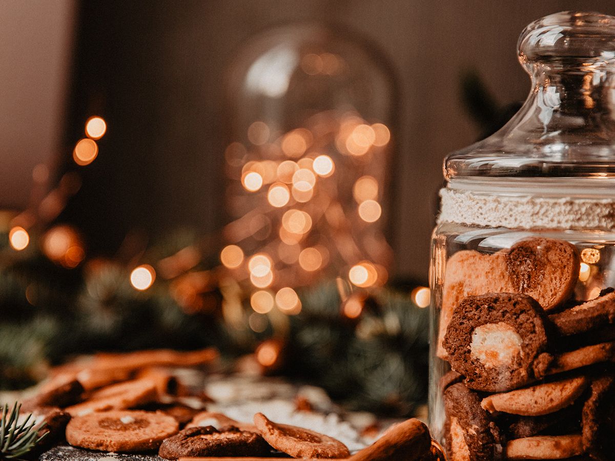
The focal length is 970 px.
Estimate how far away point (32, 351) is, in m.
0.57
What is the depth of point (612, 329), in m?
0.39
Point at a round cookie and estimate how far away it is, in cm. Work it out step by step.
Pixel: (120, 430)
Endpoints: (66, 433), (177, 429)
Apparent size = sqrt((177 - 66)**2 + (433 - 429)**2) = 111 px
Physical size ~ 5.1 cm
Distance = focal length * physical size / apparent size = 970 * 5.1 / 111 = 44.6 cm
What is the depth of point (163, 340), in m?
0.66
